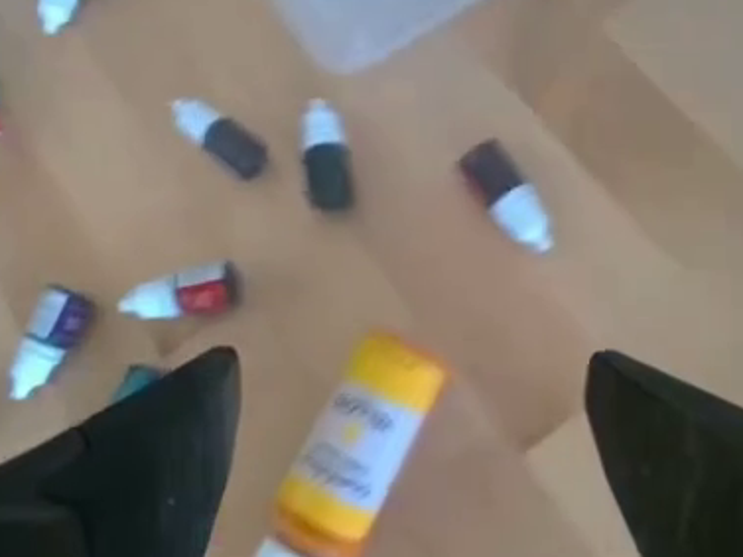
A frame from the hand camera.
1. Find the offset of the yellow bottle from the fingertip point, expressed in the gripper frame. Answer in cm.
1.2 centimeters left; 7.7 centimeters down; 8.3 centimeters forward
